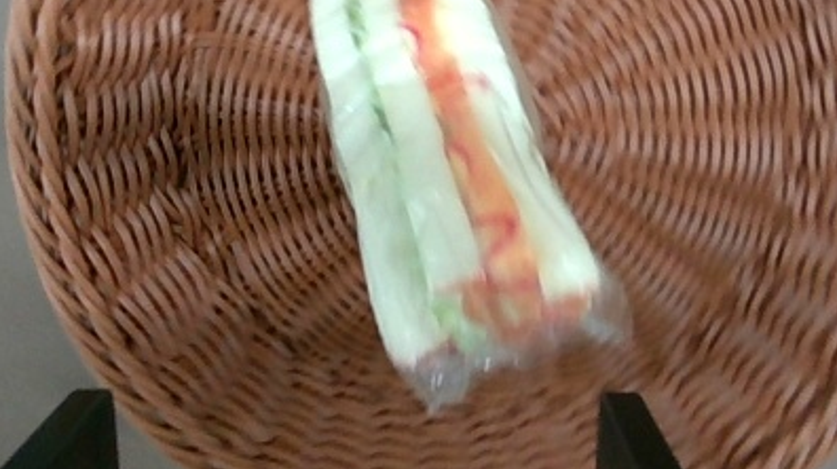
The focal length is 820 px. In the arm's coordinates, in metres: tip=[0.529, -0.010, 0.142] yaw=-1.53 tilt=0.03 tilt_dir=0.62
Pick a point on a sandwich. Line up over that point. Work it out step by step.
Sandwich: pixel (449, 151)
Going straight down, the gripper lands at: (393, 237)
Offset right in the picture: about 0.019 m
Offset up in the picture: about 0.045 m
Picture right, in the arm's axes = (cos(yaw), sin(yaw)) = (cos(-1.53), sin(-1.53)) = (0.041, -0.999)
Picture up, in the arm's axes = (-sin(yaw), cos(yaw)) = (0.999, 0.041)
Move = offset right * picture right + offset up * picture up = 0.019 * (0.041, -0.999) + 0.045 * (0.999, 0.041) = (0.046, -0.017) m
Goal = tip + move = (0.529, -0.010) + (0.046, -0.017) = (0.575, -0.027) m
Distance to move = sqrt(0.046^2 + (-0.017)^2) = 0.049 m
Lined up before moving (within 0.02 m)? 0.049 >= 0.02, so no
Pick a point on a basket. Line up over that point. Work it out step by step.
Basket: pixel (757, 47)
Going straight down, the gripper lands at: (393, 237)
Offset right in the picture: about 0.125 m
Offset up in the picture: about 0.066 m
Picture right, in the arm's axes = (cos(yaw), sin(yaw)) = (cos(-1.53), sin(-1.53)) = (0.041, -0.999)
Picture up, in the arm's axes = (-sin(yaw), cos(yaw)) = (0.999, 0.041)
Move = offset right * picture right + offset up * picture up = 0.125 * (0.041, -0.999) + 0.066 * (0.999, 0.041) = (0.071, -0.122) m
Goal = tip + move = (0.529, -0.010) + (0.071, -0.122) = (0.600, -0.132) m
Distance to move = sqrt(0.071^2 + (-0.122)^2) = 0.141 m
Lined up before moving (within 0.02 m)? 0.141 >= 0.02, so no
